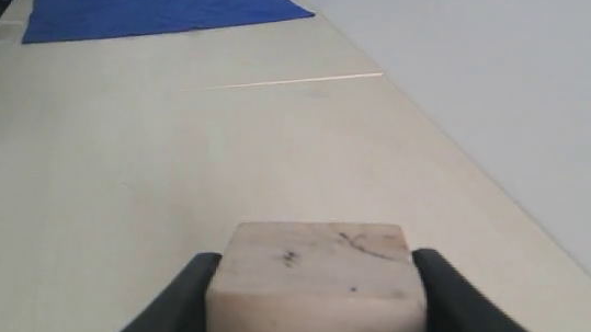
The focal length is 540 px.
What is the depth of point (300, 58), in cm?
101.0
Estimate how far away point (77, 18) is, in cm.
116.4
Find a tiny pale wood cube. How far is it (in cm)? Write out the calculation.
Location: (317, 305)
Edges: (207, 324), (424, 324)
Size in the image = 424 - 207 = 217 px
Physical size: about 4.0 cm
Distance = focal length * physical size / size in the image = 540 * 4.0 / 217 = 10.0 cm
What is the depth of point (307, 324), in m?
0.10
